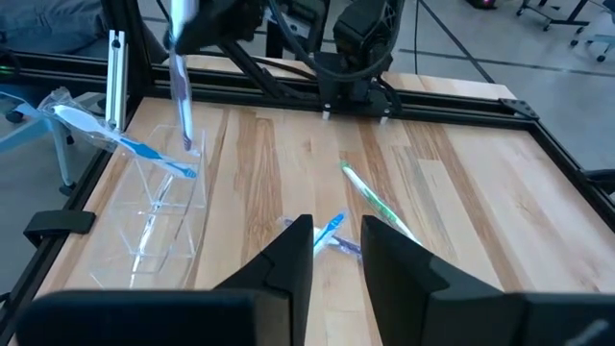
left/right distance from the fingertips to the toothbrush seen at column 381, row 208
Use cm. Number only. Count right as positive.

8.8

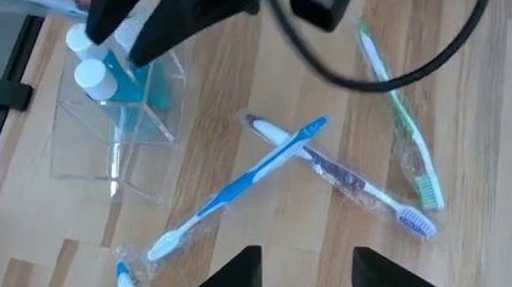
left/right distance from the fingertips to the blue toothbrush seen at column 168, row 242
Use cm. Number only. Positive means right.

-9.3

